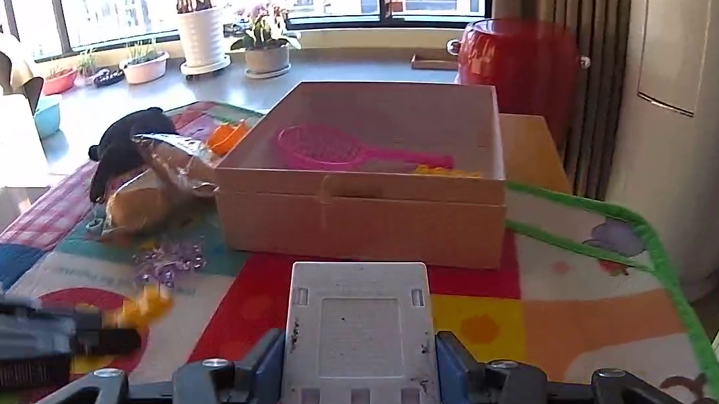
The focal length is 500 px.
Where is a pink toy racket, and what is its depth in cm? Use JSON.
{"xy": [312, 147], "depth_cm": 44.5}
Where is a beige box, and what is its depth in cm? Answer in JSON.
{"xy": [368, 212], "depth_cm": 32.6}
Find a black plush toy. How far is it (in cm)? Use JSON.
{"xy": [115, 153], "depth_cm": 42.0}
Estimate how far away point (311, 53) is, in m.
2.88
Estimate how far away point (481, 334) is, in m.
0.28
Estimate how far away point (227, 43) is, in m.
2.86
